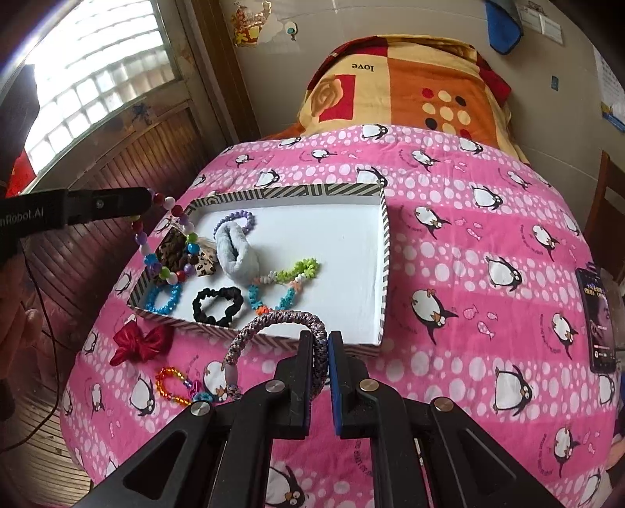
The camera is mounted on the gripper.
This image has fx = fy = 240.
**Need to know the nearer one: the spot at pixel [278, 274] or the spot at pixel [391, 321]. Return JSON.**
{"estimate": "spot at pixel [391, 321]"}

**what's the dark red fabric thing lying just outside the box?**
a bow

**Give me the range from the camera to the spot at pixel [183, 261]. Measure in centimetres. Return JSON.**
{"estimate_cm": 30.5}

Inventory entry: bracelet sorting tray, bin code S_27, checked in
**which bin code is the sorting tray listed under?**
It's listed under bin code S_27.

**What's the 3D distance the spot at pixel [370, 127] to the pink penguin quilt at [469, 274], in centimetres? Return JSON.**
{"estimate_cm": 34.1}

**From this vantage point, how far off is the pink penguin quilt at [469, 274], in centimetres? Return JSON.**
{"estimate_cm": 24.0}

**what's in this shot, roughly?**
A black gripper reaches over a bed with a pink penguin-print cover, where a shallow box holds bracelets and hair ties.

